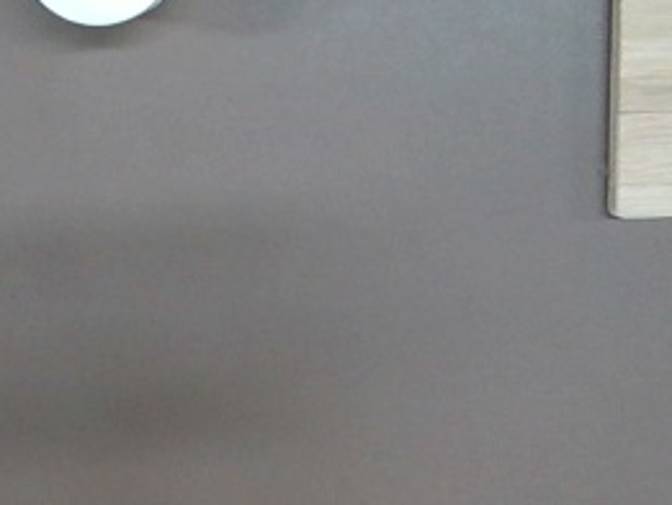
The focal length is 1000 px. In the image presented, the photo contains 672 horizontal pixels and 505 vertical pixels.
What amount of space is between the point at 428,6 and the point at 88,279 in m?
0.24

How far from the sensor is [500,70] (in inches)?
21.84

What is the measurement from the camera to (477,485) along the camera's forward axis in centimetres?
59.0

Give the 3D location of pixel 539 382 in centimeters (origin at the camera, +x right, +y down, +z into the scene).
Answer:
(11.4, 7.5, 58.1)

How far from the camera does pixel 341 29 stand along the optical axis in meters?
0.55

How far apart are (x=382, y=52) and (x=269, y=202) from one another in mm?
101

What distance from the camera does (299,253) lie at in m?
0.57

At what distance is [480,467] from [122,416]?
0.21 meters

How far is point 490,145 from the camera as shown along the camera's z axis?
561 mm

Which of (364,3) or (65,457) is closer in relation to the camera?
(364,3)

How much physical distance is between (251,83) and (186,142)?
4.8 cm

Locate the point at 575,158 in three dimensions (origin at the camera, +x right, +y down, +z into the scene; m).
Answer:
(0.127, -0.049, 0.562)

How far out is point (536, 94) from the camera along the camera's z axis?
21.92 inches

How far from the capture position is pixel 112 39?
0.55 meters

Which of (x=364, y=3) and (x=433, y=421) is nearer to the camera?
(x=364, y=3)

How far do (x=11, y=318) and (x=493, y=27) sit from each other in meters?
0.32

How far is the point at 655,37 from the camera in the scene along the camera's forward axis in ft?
1.77

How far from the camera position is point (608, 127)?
0.56m

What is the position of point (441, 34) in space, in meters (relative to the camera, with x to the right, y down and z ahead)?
(0.054, -0.115, 0.552)

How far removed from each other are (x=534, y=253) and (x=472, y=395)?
0.09m
